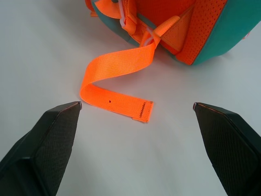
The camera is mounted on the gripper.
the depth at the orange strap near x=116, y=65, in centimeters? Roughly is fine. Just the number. 16
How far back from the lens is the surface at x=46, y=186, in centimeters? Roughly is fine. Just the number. 6
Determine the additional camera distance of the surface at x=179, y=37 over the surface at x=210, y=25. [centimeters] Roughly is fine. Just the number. 3
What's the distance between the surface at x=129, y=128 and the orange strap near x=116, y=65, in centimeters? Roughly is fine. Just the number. 7
